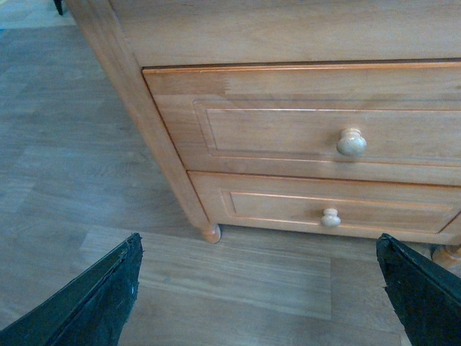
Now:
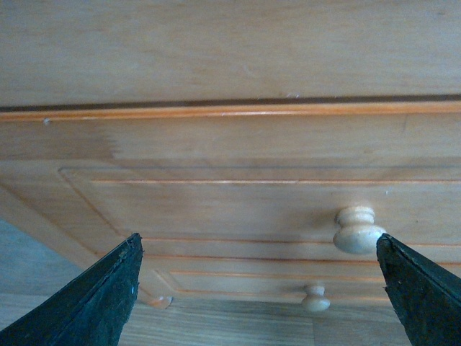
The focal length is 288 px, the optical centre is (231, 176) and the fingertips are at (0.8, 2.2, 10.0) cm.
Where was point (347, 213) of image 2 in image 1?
[345, 131]
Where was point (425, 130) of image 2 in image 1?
[377, 78]
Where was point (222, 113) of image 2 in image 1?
[282, 68]
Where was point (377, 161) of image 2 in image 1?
[357, 96]
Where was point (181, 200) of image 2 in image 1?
[252, 123]
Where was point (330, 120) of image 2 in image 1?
[331, 71]
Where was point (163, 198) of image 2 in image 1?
[243, 121]
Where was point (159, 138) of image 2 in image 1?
[250, 82]
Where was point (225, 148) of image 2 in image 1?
[281, 87]
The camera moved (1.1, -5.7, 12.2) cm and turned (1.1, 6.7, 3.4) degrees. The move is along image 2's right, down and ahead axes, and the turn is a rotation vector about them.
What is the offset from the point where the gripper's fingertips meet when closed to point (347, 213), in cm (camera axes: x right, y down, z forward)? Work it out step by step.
Same point in image 1: (345, 131)
Lens distortion: small
Without the rotation = (345, 131) rotated by (-1.1, -6.7, -3.4) degrees = (305, 133)
Shift in y = 133 - 213 = -80 px
Pixels from centre = 133 - 176 = -43 px
Depth = (focal length * move down - pixels from centre * move ahead) / shift = (288 * (-5.7) - (-43) * 12.2) / (-80) = (-1641.6 - (-524.6)) / (-80) = -1117 / (-80) = 14.0 cm
Right of the camera = (x - centre x) * depth / focal length = (347 - 231) * 14.0 / 288 = 5.6 cm
Down from the camera = (y - centre y) * depth / focal length = (213 - 176) * 14.0 / 288 = 1.8 cm
Offset = (right, down, depth) - fingertips = (5.6, 1.8, 14.0) - (0.8, 2.2, 10.0) = (4.8, -0.4, 4.0) cm
Between the fingers? no
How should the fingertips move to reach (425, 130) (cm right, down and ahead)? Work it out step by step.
Same point in image 1: (377, 78)
Lens distortion: small
Without the rotation = (377, 78) rotated by (-1.1, -6.7, -3.4) degrees = (331, 82)
Shift in x = 331 - 425 = -94 px
Pixels from centre = 331 - 231 = 100 px
Depth = (focal length * move right - pixels from centre * move ahead) / shift = (288 * 1.1 - 100 * 12.2) / (-94) = (316.8 - 1220) / (-94) = -903.2 / (-94) = 9.6 cm
Right of the camera = (x - centre x) * depth / focal length = (425 - 231) * 9.6 / 288 = 6.5 cm
Down from the camera = (y - centre y) * depth / focal length = (130 - 176) * 9.6 / 288 = -1.5 cm
Offset = (right, down, depth) - fingertips = (6.5, -1.5, 9.6) - (0.8, 2.2, 10.0) = (5.7, -3.7, -0.4) cm
Between the fingers? no
